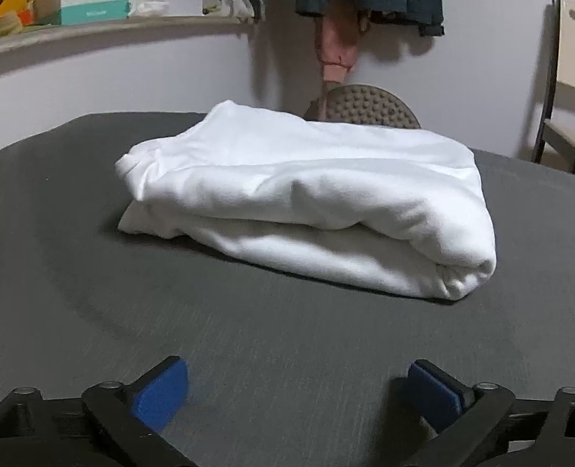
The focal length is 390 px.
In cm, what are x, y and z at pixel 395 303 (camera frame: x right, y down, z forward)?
(5.4, 3.4, 18.9)

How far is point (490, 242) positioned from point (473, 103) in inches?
54.61

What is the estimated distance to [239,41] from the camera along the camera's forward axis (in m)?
1.04

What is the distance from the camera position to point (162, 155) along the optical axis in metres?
0.23

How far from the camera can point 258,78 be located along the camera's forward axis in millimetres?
1229

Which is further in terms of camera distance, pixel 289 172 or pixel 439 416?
pixel 289 172

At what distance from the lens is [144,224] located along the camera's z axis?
0.749 feet

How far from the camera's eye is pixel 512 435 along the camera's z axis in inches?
3.14

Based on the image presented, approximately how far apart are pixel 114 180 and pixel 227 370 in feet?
0.72

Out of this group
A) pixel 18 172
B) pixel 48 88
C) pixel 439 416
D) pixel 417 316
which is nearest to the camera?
pixel 439 416

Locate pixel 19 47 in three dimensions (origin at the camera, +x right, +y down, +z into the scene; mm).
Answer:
(-360, -263, 402)

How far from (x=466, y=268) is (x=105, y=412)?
0.17 metres

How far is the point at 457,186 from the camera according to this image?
200 millimetres

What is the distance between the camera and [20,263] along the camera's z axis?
0.20 m

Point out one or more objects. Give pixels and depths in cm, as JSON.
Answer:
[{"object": "curved wall shelf", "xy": [99, 32], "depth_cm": 54.5}, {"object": "pink garment", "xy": [339, 45], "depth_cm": 109.3}]

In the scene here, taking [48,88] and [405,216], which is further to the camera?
[48,88]

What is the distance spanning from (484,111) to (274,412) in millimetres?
1515

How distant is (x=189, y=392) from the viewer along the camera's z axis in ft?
0.44
